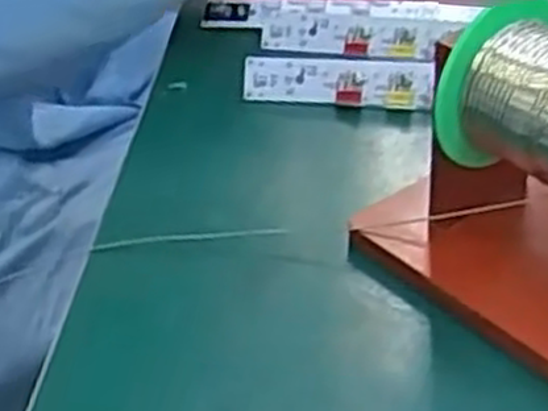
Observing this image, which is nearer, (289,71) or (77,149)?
(289,71)

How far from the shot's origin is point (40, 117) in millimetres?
764

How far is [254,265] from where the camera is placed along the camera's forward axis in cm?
40.1

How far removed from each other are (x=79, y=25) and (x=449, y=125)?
9.55 inches

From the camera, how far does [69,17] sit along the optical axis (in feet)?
1.70

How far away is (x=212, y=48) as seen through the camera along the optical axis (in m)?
0.56

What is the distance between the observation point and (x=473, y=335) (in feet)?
1.17

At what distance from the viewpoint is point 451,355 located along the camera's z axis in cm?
35.3

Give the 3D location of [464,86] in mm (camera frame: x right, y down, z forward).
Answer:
(68, -43, 358)

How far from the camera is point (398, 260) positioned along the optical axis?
386 millimetres

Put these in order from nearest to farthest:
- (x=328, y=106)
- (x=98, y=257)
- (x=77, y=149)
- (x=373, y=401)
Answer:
1. (x=373, y=401)
2. (x=98, y=257)
3. (x=328, y=106)
4. (x=77, y=149)

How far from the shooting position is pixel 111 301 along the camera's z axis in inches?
14.94

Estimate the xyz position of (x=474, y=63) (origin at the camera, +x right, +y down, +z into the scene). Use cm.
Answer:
(7.1, -5.0, 35.5)

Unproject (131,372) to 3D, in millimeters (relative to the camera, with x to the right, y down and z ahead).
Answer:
(-49, 57, 350)

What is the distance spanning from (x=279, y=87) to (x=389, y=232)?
13.4cm

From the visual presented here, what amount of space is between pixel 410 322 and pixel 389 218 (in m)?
0.05

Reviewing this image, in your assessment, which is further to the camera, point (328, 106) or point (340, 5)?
point (340, 5)

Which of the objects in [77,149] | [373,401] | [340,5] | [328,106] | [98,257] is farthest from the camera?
[77,149]

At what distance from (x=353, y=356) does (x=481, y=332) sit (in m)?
0.05

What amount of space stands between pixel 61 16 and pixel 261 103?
111 mm

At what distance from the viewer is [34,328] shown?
0.69 metres

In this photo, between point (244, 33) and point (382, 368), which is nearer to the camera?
point (382, 368)

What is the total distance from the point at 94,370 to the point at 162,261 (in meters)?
0.07
